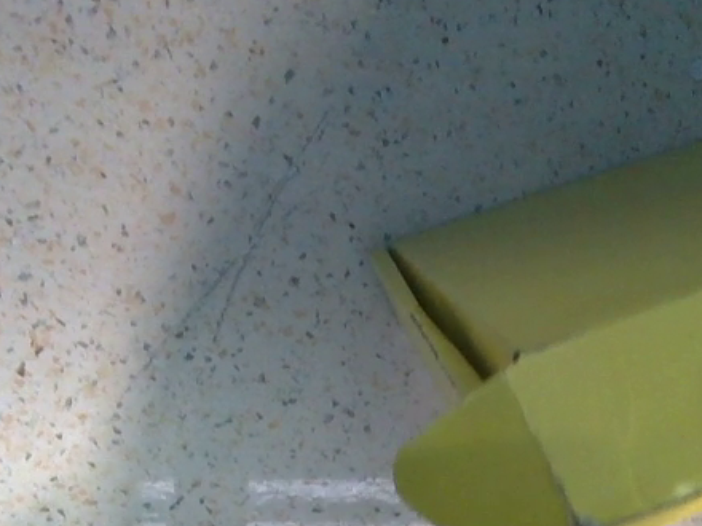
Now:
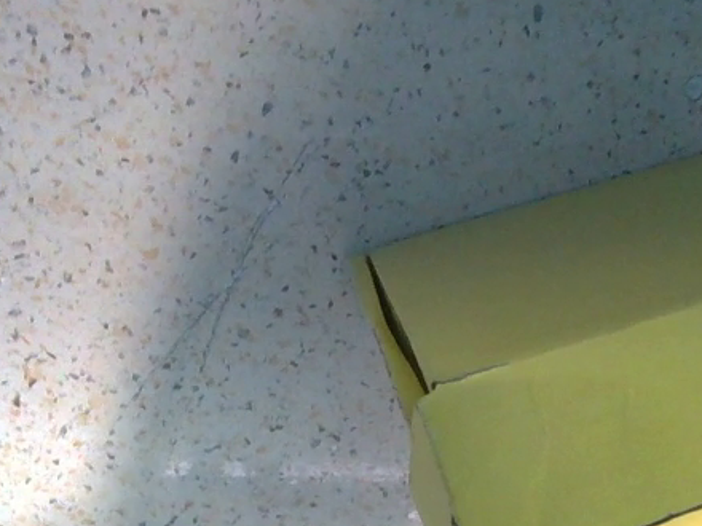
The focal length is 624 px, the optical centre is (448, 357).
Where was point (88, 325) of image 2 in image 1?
[100, 291]
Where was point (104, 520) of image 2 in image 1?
[107, 500]
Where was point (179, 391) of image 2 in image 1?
[191, 361]
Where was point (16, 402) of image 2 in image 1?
[21, 371]
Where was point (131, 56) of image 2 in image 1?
[157, 19]
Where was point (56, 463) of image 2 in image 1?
[59, 437]
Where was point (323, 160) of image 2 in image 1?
[343, 128]
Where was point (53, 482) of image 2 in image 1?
[55, 458]
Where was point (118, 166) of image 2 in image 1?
[139, 128]
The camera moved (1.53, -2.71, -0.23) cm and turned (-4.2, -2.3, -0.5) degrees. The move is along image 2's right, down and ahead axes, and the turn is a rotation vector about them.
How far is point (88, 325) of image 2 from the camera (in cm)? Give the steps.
Match in image 1: (100, 291)
Lens distortion: small
Corrected for the turn = (100, 291) rotated by (4.2, 2.3, 0.5) degrees = (129, 243)
Disparity in y = 243 - 325 = -82 px
Pixels from centre = 243 - 357 = -114 px
Depth = (focal length * move down - pixels from centre * move ahead) / disparity = (624 * (-2.71) - (-114) * (-0.23)) / (-82) = (-1691.04 - 26.22) / (-82) = -1717.26 / (-82) = 20.9 cm
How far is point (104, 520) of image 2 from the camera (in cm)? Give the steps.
Match in image 1: (107, 500)
Lens distortion: small
Corrected for the turn = (107, 500) rotated by (4.2, 2.3, 0.5) degrees = (142, 447)
Disparity in y = 447 - 520 = -73 px
Pixels from centre = 447 - 357 = 90 px
Depth = (focal length * move down - pixels from centre * move ahead) / disparity = (624 * (-2.71) - 90 * (-0.23)) / (-73) = (-1691.04 - (-20.7)) / (-73) = -1670.34 / (-73) = 22.9 cm
